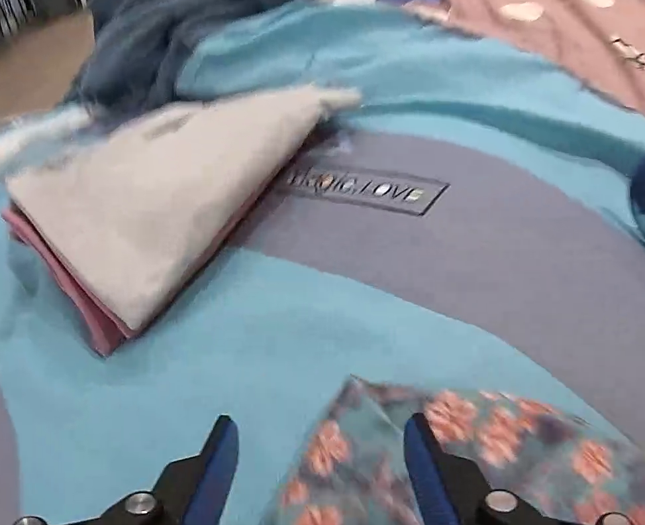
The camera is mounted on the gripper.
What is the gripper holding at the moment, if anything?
Nothing.

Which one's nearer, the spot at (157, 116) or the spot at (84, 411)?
The spot at (84, 411) is closer to the camera.

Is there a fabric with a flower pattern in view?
Yes, there is a fabric with orange-pink flowers near the bottom.

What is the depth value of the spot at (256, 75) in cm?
I'd estimate 50.8 cm.

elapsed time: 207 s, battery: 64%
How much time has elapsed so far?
The elapsed time is 207 seconds.

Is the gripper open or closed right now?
It's open.

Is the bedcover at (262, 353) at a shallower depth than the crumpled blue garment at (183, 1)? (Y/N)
Y

